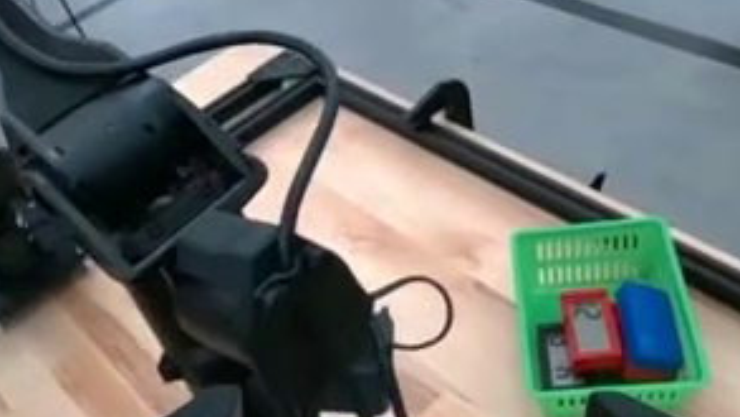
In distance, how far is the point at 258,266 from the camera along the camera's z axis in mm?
322

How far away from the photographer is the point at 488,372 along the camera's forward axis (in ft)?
2.013

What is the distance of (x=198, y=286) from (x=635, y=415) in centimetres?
27.0

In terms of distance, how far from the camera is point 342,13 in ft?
9.362

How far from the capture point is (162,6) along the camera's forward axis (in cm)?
311.1

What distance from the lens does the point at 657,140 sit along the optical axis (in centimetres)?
211.1

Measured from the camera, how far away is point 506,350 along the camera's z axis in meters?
0.625

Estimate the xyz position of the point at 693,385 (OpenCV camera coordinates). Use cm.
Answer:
(20.2, 11.1, 51.1)

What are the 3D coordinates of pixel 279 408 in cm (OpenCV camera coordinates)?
(-3.9, 8.6, 34.5)

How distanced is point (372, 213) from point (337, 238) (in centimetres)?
4.3

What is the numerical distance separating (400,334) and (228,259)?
0.345 metres

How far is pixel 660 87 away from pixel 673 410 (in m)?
1.861

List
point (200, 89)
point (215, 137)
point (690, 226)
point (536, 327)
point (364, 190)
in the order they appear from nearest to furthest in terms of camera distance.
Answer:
point (215, 137) < point (536, 327) < point (364, 190) < point (200, 89) < point (690, 226)

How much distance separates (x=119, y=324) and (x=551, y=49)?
6.554 feet

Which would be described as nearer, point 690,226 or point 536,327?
point 536,327

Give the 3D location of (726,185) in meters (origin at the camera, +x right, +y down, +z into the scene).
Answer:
(0.829, -0.049, 1.957)

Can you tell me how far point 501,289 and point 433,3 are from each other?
88.44 inches

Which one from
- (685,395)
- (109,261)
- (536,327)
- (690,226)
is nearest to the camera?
(109,261)

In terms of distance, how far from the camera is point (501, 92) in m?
2.376

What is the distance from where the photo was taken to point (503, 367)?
613 mm

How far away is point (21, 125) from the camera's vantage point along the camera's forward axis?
34.7 centimetres

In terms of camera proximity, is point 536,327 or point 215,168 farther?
point 536,327
